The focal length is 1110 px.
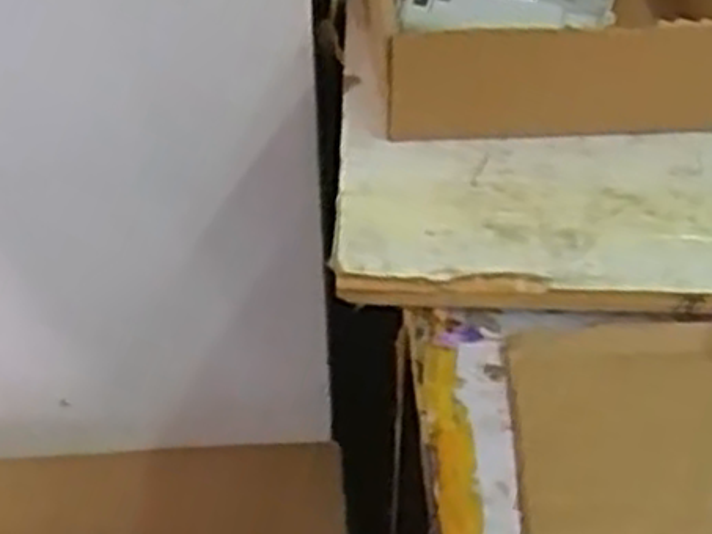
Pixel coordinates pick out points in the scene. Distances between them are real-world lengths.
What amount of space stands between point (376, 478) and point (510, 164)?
1.341 feet

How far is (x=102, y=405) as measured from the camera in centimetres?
89.4

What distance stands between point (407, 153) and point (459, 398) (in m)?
0.14

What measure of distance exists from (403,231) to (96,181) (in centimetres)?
26.7

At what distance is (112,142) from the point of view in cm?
71.9

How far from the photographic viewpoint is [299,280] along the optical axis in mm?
778

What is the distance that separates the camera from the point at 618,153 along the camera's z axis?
0.59 m

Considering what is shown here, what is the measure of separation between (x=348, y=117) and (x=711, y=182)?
0.20m

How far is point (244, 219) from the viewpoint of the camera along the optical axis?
2.436 feet

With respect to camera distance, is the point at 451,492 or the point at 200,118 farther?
the point at 200,118

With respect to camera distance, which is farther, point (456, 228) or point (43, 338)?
point (43, 338)

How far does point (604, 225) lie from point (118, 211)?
33.9 cm

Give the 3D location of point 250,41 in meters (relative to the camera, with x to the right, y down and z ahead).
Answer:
(-0.056, -0.125, 0.645)

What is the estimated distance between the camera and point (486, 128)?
1.967ft

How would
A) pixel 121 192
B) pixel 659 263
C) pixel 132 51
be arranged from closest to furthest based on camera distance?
pixel 659 263 < pixel 132 51 < pixel 121 192

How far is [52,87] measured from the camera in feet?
2.29

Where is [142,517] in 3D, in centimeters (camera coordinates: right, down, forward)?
(-17.2, 20.6, 93.2)

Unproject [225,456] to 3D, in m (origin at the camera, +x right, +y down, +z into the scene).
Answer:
(-0.107, 0.159, 0.948)

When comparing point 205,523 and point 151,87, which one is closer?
point 151,87

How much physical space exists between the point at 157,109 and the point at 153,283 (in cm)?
14.6

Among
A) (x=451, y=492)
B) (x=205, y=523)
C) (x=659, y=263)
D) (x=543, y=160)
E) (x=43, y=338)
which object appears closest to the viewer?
(x=451, y=492)

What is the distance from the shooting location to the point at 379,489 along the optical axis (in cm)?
91.9

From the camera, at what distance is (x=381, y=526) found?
3.006 feet
